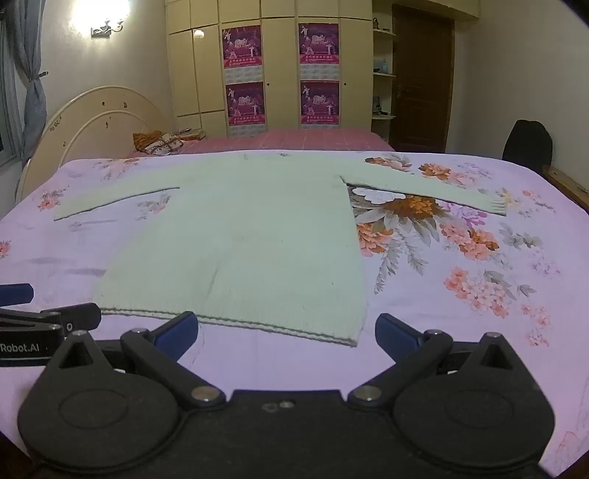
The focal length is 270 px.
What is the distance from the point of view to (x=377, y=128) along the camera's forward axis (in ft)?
9.695

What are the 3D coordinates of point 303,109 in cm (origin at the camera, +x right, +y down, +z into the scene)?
(13.1, -148.6, 253.9)

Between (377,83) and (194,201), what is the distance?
10.018ft

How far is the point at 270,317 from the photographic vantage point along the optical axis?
32.5cm

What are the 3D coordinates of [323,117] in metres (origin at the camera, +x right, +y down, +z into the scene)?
(0.330, -1.421, 2.583)

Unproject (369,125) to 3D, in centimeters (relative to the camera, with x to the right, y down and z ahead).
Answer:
(82.7, -136.8, 261.1)

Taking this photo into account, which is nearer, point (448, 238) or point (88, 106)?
point (448, 238)

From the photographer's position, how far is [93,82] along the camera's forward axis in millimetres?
1223

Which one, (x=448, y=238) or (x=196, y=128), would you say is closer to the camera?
(x=448, y=238)

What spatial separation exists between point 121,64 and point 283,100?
5.323 ft

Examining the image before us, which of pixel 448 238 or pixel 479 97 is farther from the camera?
pixel 479 97

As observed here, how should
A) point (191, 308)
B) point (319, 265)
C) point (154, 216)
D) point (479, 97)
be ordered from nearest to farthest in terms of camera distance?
point (191, 308) → point (319, 265) → point (154, 216) → point (479, 97)

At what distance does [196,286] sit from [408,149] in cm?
349.9

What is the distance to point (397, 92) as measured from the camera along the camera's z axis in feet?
8.846

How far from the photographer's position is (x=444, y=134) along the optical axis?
2.953 meters

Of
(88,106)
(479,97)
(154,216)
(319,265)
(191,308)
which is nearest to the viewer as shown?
(191,308)

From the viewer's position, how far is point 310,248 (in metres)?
0.432

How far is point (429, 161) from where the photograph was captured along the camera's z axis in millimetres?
723

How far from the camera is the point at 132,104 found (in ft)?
5.564

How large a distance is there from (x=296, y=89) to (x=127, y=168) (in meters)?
2.258

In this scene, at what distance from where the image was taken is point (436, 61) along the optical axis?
2390mm

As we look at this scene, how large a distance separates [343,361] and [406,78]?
3.453 m

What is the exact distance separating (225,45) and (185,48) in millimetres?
431
